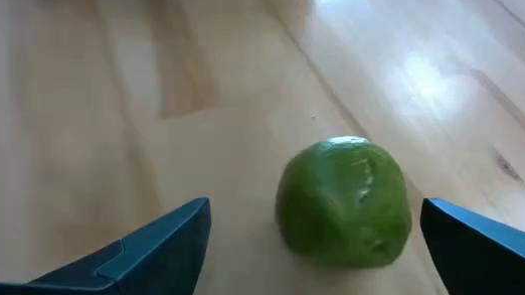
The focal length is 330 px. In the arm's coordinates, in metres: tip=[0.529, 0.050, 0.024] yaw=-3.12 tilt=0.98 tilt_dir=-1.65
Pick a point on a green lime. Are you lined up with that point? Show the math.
Green lime: at (342, 203)
Going straight down, the gripper lands at: (324, 219)
Gap right in the picture: about 0.003 m
Gap up in the picture: about 0.000 m
Picture right, in the arm's axes = (cos(yaw), sin(yaw)) = (cos(-3.12), sin(-3.12)) = (-1.000, -0.022)
Picture up, in the arm's axes = (-sin(yaw), cos(yaw)) = (0.022, -1.000)
Move = gap right * picture right + gap up * picture up = 0.003 * (-1.000, -0.022) + 0.000 * (0.022, -1.000) = (-0.003, 0.000) m
Goal = tip + move = (0.529, 0.050) + (-0.003, 0.000) = (0.526, 0.050) m
Length of the move = sqrt((-0.003)^2 + 0.000^2) = 0.003 m
Lined up (within 0.02 m)? 0.003 < 0.02, so yes
